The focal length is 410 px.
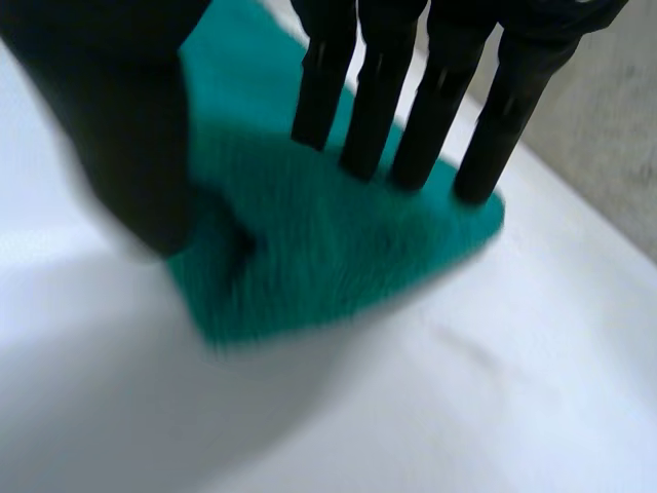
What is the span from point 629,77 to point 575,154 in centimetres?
11.1

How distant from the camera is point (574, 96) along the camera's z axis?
1.874 ft

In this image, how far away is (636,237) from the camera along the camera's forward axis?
0.549m

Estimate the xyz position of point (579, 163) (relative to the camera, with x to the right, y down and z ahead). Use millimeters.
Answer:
(368, -115, 580)

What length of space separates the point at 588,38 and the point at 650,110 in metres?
0.128

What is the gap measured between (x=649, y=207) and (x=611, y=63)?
20.1 cm

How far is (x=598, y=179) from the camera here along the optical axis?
56.7cm

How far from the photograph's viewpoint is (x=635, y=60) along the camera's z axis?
0.521 meters

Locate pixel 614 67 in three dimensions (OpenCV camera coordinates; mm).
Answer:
(388, -235, 536)

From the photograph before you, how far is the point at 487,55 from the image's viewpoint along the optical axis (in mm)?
641

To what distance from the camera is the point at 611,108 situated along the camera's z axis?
1.790 feet

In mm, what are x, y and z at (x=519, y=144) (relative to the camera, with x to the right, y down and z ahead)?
(303, -154, 625)

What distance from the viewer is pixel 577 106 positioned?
570mm

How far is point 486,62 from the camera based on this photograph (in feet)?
2.111

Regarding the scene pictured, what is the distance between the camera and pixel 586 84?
1.834ft

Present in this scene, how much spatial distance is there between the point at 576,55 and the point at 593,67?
0.029 metres
